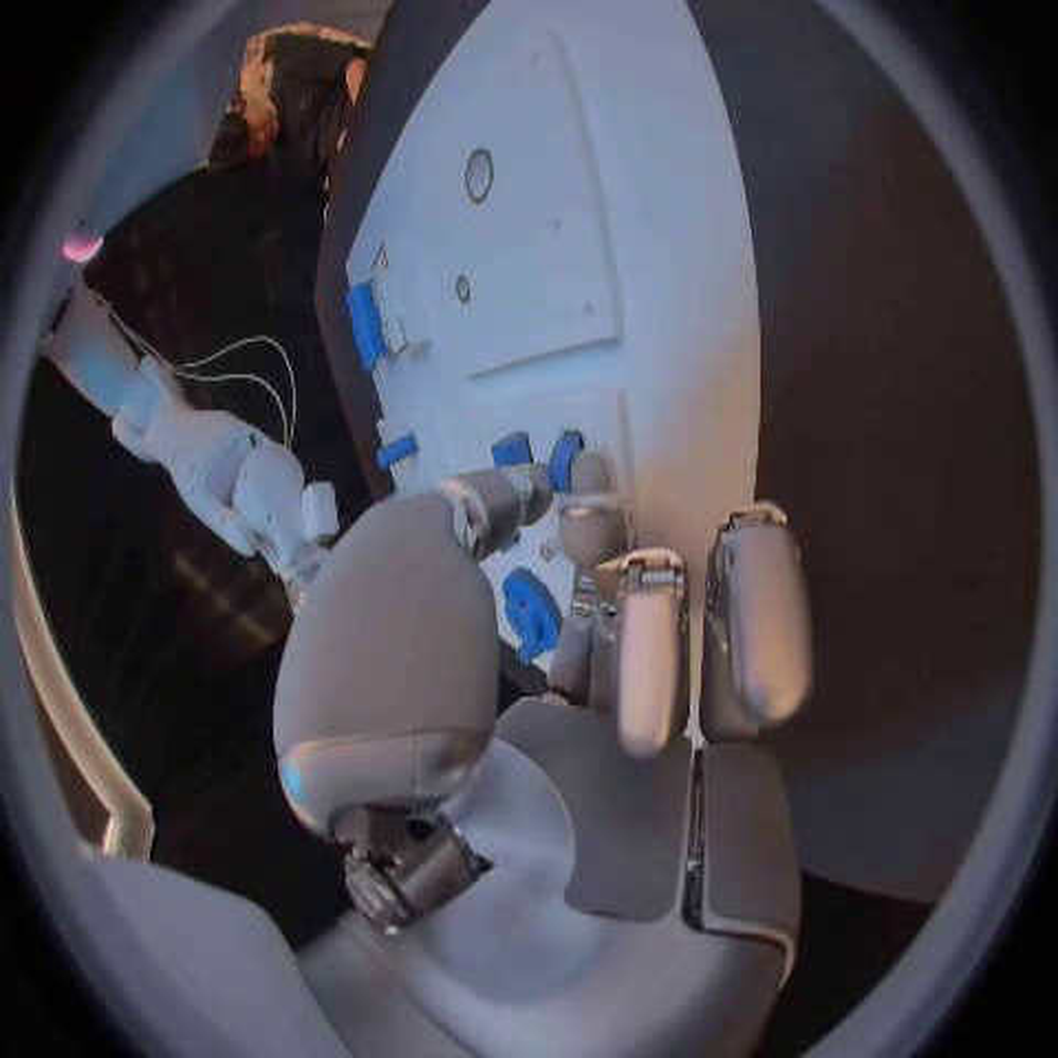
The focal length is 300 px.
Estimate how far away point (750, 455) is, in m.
0.088
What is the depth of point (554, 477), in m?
0.129
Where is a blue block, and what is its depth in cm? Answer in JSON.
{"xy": [362, 307], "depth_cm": 21.6}
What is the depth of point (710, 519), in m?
0.108
